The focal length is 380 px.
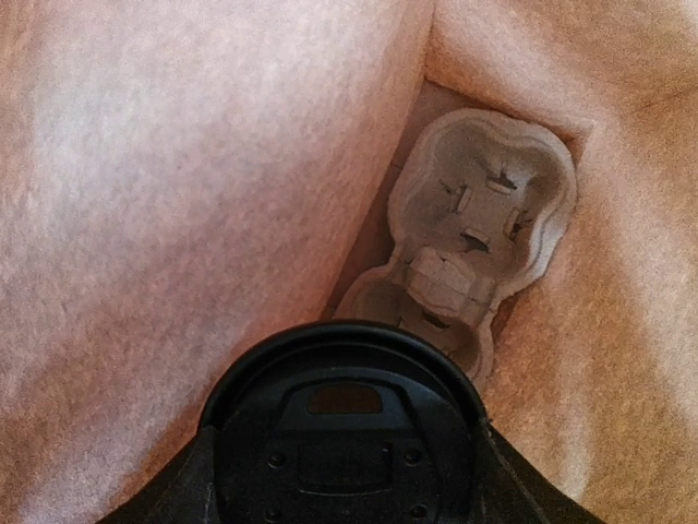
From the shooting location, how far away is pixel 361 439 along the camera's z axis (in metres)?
0.085

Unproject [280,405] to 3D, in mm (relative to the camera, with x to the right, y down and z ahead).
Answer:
(-15, 37, 89)

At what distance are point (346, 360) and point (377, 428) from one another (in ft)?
0.063

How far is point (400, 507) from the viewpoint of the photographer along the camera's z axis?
0.074 m

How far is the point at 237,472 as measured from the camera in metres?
0.078

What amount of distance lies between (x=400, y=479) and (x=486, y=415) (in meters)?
0.031

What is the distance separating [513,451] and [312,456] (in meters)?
0.048

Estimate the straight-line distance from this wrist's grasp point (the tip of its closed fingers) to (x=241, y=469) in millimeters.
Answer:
29

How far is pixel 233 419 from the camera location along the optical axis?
0.086 m

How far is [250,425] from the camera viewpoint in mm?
86

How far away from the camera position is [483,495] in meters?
0.072

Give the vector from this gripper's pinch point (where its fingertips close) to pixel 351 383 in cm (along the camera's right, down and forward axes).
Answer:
(0.2, -2.0, 0.0)

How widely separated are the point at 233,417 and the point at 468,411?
6.2 cm

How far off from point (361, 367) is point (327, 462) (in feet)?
0.084

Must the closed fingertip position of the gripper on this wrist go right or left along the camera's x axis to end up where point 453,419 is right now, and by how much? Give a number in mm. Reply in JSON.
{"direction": "right", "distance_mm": 27}

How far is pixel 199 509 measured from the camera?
0.224 feet

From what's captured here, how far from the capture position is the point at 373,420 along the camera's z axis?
0.088 metres

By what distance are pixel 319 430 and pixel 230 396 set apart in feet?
0.087

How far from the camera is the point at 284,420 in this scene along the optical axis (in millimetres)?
87

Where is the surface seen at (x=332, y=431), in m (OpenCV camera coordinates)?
(-0.002, 0.042, 0.086)

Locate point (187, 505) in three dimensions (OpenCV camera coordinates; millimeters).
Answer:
(-33, 54, 65)
